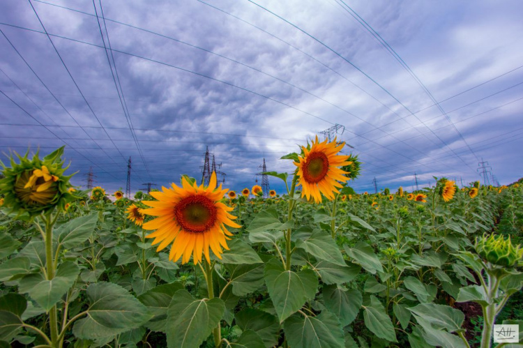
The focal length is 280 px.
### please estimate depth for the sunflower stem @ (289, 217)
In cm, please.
approximately 75.4 cm

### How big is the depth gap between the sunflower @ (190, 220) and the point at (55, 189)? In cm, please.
approximately 16.4 cm

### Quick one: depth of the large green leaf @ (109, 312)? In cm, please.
approximately 57.6 cm

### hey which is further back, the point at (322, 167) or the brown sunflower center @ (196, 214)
the point at (322, 167)

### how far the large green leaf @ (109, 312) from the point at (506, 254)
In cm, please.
approximately 79.9 cm

